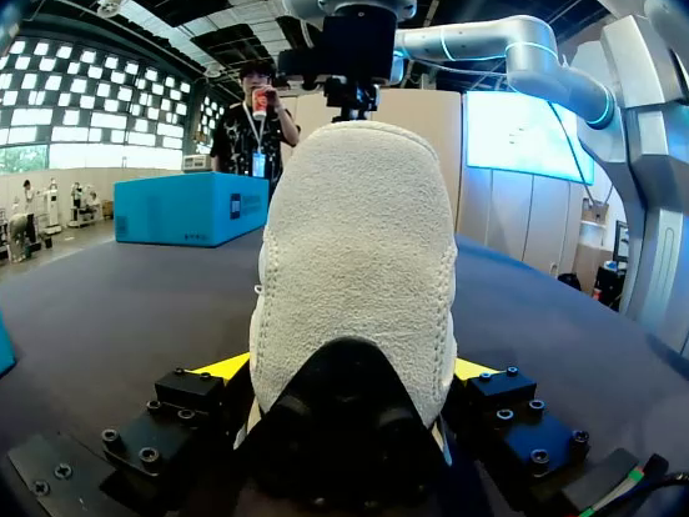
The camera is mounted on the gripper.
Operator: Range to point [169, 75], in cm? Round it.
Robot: 407 cm
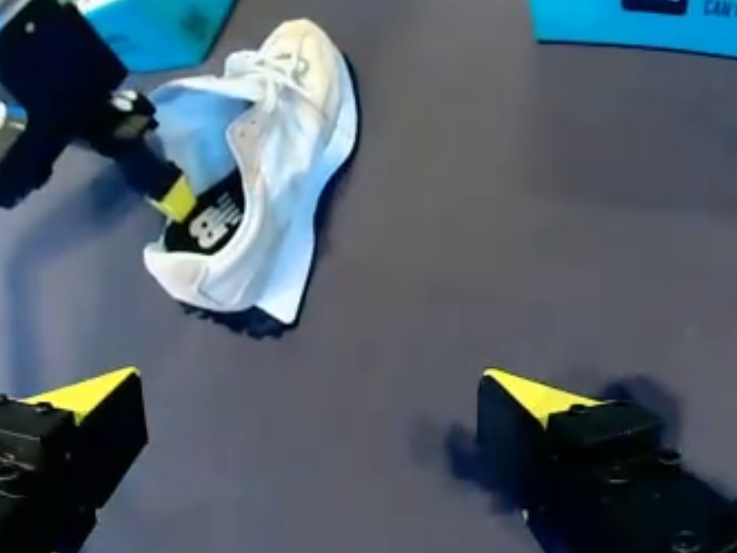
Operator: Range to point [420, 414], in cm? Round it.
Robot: 32 cm
